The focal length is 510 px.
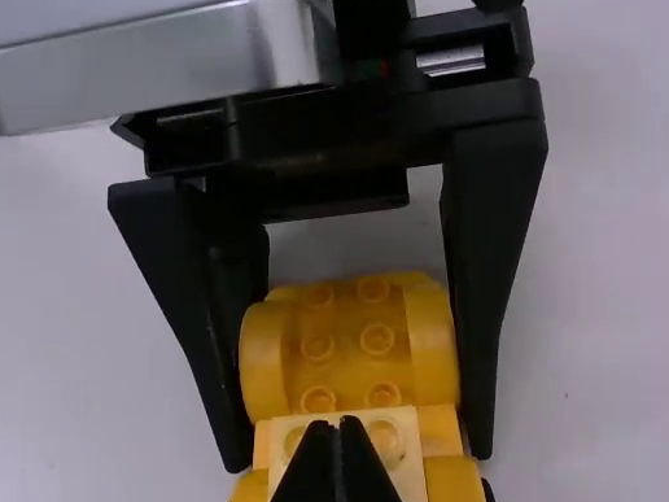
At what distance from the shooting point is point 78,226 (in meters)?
0.216

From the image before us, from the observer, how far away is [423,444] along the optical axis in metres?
0.106

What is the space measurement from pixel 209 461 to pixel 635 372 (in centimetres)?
12.3

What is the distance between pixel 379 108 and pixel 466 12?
3.2 cm

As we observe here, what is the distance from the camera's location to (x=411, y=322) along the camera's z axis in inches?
4.63

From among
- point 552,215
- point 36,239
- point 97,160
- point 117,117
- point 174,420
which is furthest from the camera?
point 97,160

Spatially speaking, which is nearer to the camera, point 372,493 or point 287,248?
point 372,493

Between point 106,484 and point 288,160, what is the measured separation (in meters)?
0.110

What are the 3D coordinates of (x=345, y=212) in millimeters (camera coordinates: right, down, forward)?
(3, -12, 155)

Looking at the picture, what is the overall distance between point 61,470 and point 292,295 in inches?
3.54

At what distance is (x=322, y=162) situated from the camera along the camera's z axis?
0.111 m

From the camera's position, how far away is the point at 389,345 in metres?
0.121

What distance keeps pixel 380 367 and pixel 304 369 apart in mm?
18

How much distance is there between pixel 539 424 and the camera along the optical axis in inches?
5.33

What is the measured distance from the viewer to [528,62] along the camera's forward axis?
108 millimetres

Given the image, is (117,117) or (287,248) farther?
(287,248)

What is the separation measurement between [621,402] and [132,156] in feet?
0.715

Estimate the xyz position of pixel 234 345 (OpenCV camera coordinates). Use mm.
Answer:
(-25, 24, 128)

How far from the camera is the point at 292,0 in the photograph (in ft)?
0.175

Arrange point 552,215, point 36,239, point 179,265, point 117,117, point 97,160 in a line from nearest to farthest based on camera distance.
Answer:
point 117,117 → point 179,265 → point 552,215 → point 36,239 → point 97,160

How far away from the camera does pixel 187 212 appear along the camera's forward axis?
113 millimetres

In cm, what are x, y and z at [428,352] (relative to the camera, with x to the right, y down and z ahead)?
(2.1, 2.3, 11.5)

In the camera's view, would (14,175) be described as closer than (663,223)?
No
